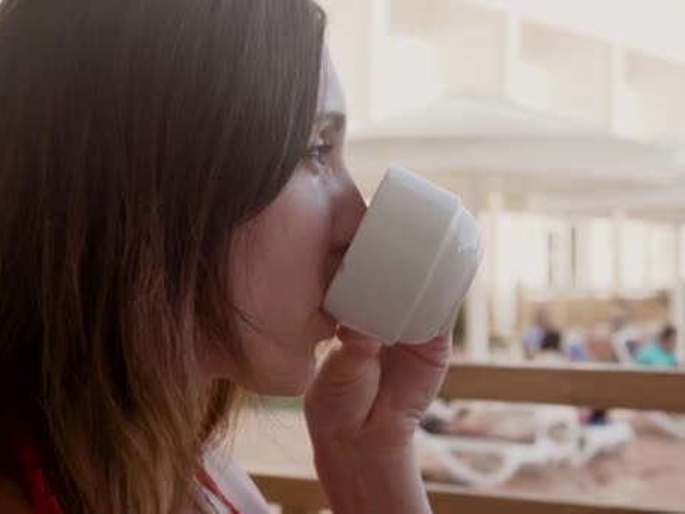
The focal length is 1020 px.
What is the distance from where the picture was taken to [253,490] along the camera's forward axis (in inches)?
41.5

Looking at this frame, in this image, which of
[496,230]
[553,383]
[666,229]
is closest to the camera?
[553,383]

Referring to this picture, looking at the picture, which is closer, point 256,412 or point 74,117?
point 74,117

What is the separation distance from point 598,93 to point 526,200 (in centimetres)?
451

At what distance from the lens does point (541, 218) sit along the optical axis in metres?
13.1

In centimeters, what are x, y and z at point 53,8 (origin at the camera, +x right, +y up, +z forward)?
(-20, 17, 70)

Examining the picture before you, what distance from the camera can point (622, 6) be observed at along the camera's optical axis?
13466 millimetres

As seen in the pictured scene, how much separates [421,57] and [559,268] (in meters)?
3.65

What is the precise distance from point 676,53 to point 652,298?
494 centimetres

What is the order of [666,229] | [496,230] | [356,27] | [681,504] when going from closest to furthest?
[681,504] < [496,230] < [356,27] < [666,229]

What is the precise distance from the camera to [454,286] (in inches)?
32.4

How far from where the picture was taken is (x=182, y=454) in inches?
28.4

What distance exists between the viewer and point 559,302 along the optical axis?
11537 millimetres

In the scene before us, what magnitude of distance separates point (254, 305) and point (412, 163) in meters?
4.15

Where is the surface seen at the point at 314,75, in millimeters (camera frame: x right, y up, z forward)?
(-20, 132, 744)

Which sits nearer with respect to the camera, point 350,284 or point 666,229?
point 350,284

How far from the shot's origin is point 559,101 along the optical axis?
13.6 metres

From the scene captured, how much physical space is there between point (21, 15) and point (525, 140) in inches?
183

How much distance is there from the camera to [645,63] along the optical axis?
48.1 feet

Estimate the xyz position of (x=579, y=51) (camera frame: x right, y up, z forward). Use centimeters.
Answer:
(306, 265, 1326)

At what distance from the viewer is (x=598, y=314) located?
11676 mm

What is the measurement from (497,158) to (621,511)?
3.75m

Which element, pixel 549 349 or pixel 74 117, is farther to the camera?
pixel 549 349
